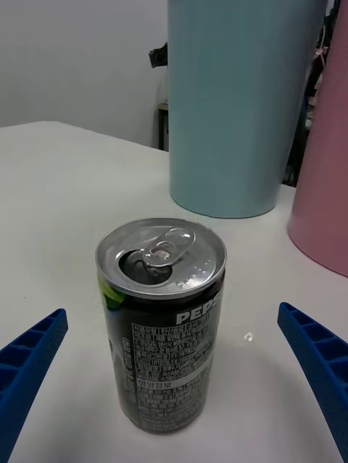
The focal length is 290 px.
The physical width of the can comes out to 1.9 in.
